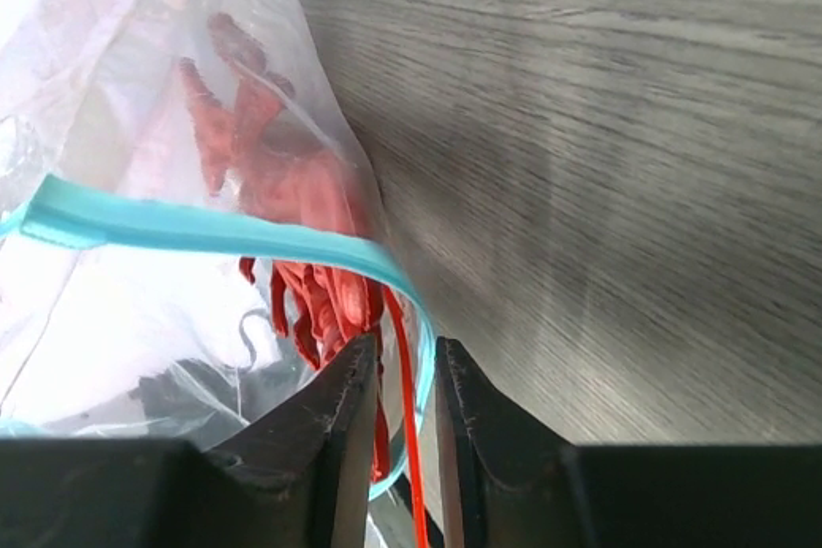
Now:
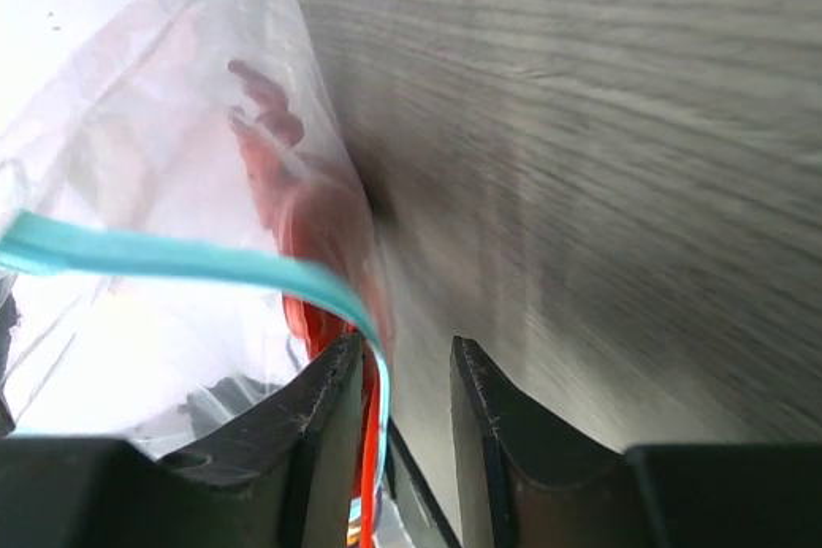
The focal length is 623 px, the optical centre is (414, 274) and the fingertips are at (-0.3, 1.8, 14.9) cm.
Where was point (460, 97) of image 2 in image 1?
[467, 45]
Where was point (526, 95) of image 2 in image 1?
[551, 36]
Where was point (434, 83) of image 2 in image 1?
[436, 33]
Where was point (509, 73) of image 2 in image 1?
[531, 14]
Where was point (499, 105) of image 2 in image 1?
[517, 49]
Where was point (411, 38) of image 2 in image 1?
out of view
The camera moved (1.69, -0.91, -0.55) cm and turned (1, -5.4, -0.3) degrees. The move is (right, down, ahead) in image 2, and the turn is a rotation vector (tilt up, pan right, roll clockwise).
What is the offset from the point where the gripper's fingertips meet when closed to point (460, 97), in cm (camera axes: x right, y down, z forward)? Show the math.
In image 1: (467, 45)
Lens distortion: small
Corrected for the turn = (467, 45) rotated by (-1, 5.4, 0.3) degrees = (527, 55)
Disparity in x = 527 − 460 = 67 px
Pixels from centre = 527 − 414 = 113 px
Depth = (focal length × move right − pixels from centre × move ahead) / disparity = (623 × 1.69 − 113 × (-0.55)) / 67 = (1052.87 − (-62.15)) / 67 = 1115.02 / 67 = 16.6 cm
Right of the camera = (x − centre x) × depth / focal length = (460 − 414) × 16.6 / 623 = 1.2 cm
Down from the camera = (y − centre y) × depth / focal length = (97 − 274) × 16.6 / 623 = -4.7 cm
Offset = (right, down, depth) − fingertips = (1.2, -4.7, 16.6) − (-0.3, 1.8, 14.9) = (1.5, -6.5, 1.7) cm
Would the fingertips close on that exact spot? no
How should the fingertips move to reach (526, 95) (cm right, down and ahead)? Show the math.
In image 1: (551, 36)
Lens distortion: small
Corrected for the turn = (551, 36) rotated by (-1, 5.4, 0.3) degrees = (614, 43)
Disparity in x = 614 − 526 = 88 px
Pixels from centre = 614 − 414 = 200 px
Depth = (focal length × move right − pixels from centre × move ahead) / disparity = (623 × 1.69 − 200 × (-0.55)) / 88 = (1052.87 − (-110)) / 88 = 1162.87 / 88 = 13.2 cm
Right of the camera = (x − centre x) × depth / focal length = (526 − 414) × 13.2 / 623 = 2.4 cm
Down from the camera = (y − centre y) × depth / focal length = (95 − 274) × 13.2 / 623 = -3.8 cm
Offset = (right, down, depth) − fingertips = (2.4, -3.8, 13.2) − (-0.3, 1.8, 14.9) = (2.7, -5.6, -1.7) cm
Would the fingertips close on that exact spot? no
